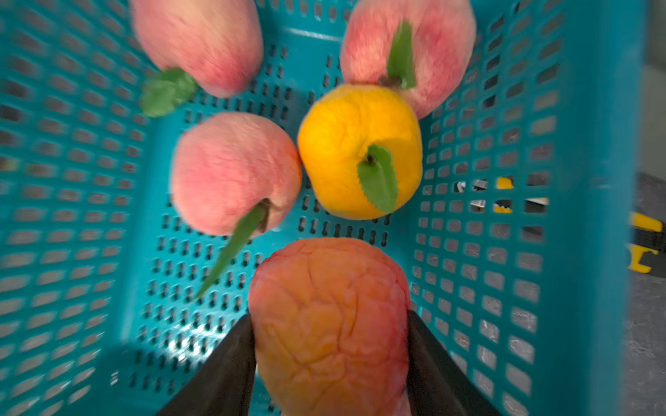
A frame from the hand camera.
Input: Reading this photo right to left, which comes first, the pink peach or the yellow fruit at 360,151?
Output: The yellow fruit
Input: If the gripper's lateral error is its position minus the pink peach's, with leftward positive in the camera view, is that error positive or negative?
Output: Negative
